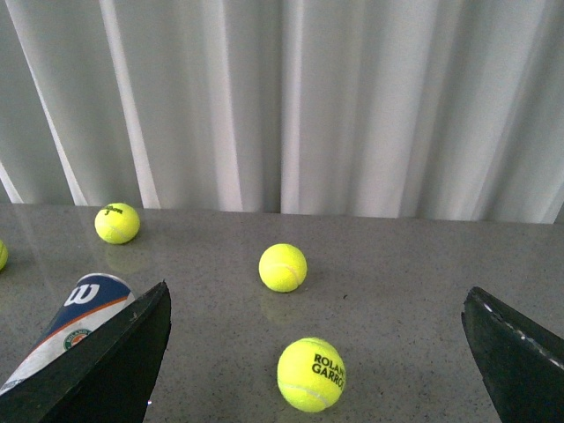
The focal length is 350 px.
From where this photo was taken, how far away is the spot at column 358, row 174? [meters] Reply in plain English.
The distance between the lens and the spot at column 358, row 174 is 0.682m.
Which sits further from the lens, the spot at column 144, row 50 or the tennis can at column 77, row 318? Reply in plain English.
Ranking the tennis can at column 77, row 318 and the spot at column 144, row 50 by depth, the farther comes out as the spot at column 144, row 50.
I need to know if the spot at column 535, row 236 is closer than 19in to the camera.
Nope
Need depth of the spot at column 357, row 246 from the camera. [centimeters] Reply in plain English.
The spot at column 357, row 246 is at a depth of 61.3cm.
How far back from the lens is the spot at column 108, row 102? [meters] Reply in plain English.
The z-distance from the camera to the spot at column 108, row 102 is 0.618m.
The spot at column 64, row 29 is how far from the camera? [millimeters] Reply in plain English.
The range from the camera to the spot at column 64, row 29 is 549mm.
